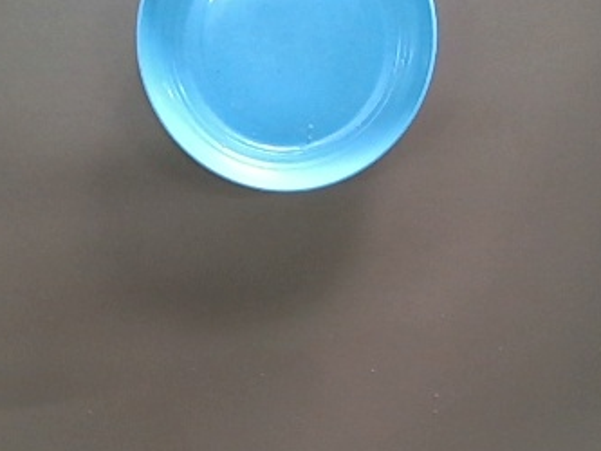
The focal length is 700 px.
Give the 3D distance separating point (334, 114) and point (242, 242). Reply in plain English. The 3D distance between point (334, 114) and point (242, 242) comes to 0.118 metres.
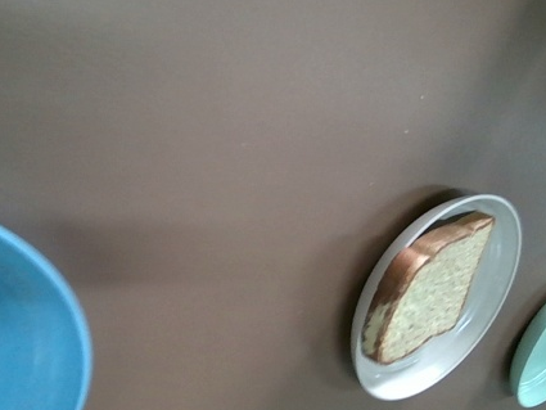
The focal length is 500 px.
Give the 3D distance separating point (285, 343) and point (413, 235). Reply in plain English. The 3D distance between point (285, 343) and point (413, 235) comes to 0.120 metres.
